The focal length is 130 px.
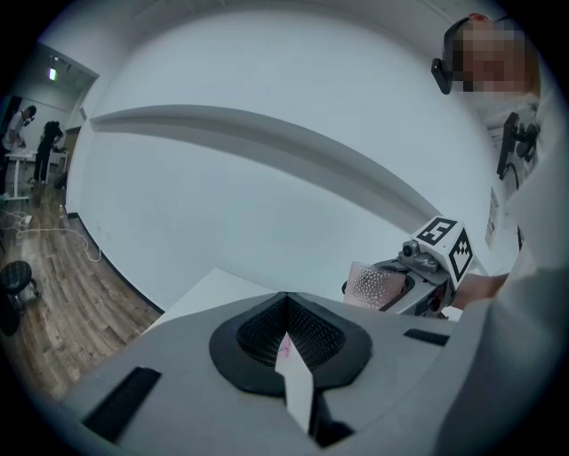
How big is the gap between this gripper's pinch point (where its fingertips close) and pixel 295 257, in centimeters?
56.9

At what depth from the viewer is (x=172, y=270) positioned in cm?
70.8

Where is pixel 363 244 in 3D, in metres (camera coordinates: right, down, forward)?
(0.410, 0.087, 0.657)

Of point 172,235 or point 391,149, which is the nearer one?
point 391,149

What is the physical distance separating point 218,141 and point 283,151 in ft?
1.23

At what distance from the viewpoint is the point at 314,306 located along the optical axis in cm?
8.2

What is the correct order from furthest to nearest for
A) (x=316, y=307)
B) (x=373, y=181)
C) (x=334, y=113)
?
(x=373, y=181) > (x=334, y=113) > (x=316, y=307)

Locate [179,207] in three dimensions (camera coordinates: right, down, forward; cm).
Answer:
(-62.9, -11.9, 66.1)

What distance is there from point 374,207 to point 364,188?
0.12 metres

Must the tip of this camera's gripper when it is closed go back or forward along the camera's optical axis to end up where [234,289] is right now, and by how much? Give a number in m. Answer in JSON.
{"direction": "forward", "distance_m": 0.422}

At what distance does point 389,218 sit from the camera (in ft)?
2.10

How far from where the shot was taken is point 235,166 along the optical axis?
2.075 ft

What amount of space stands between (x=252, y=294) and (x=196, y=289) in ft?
0.76

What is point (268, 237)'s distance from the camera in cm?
66.3

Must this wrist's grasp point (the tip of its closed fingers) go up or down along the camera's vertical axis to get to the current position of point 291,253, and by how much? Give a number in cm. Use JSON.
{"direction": "down", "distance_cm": 7.4}

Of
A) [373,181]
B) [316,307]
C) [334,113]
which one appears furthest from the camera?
[373,181]

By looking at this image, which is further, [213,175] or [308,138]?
[213,175]

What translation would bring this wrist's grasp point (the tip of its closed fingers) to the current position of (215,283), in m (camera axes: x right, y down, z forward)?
(-0.314, 0.187, 0.407)

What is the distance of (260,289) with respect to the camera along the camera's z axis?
0.61 m

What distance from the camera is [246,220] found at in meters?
0.66

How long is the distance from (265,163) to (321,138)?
291mm

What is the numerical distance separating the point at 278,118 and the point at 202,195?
539 millimetres

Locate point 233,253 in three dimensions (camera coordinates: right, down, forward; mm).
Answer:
(-280, 133, 676)

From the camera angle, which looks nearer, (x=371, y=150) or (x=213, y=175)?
(x=371, y=150)

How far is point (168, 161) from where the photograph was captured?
63.3cm

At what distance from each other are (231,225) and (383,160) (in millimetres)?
772

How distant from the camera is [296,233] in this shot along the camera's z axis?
0.66 metres
